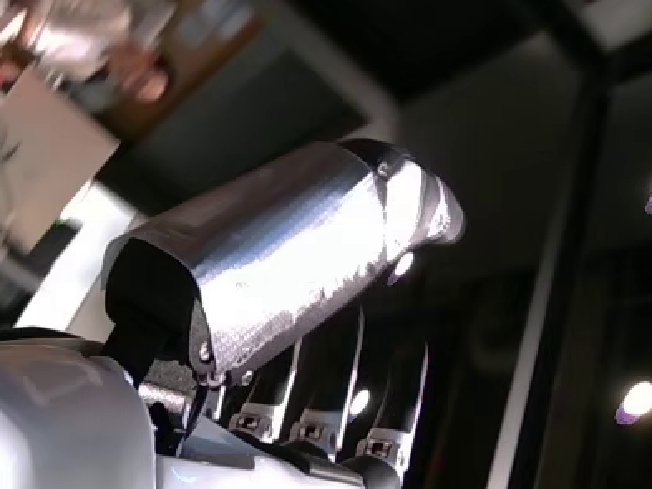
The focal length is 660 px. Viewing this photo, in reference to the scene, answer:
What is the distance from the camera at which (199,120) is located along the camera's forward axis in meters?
4.501

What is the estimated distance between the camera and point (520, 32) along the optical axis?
3.005 meters

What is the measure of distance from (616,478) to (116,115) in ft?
12.911

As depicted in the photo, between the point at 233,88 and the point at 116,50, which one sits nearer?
the point at 116,50

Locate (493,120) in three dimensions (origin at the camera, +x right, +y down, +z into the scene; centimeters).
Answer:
(85.1, -63.4, 339.0)

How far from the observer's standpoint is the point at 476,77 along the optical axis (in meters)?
3.244

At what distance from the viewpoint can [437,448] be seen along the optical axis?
382.0cm

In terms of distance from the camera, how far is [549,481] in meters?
3.267

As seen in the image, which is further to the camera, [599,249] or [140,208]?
[140,208]

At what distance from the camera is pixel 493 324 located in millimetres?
4091

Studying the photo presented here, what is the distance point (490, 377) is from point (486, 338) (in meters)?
0.284

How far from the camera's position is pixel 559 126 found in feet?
10.754

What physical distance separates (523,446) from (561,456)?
2869 millimetres

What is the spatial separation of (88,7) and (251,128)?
2195 mm

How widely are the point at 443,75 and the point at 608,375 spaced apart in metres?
1.742

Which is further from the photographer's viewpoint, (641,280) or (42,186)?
(641,280)

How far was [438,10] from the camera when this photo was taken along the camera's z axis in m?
3.080

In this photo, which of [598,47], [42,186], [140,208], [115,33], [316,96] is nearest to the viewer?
[598,47]

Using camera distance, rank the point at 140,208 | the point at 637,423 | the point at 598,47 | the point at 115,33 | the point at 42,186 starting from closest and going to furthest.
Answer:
the point at 598,47
the point at 42,186
the point at 115,33
the point at 637,423
the point at 140,208

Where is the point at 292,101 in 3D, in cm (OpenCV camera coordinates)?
(-21.0, -88.4, 407.2)

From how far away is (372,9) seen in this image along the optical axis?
3193 millimetres

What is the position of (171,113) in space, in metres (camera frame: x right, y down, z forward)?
(-1.084, -0.918, 4.552)

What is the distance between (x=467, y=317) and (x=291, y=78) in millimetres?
1888
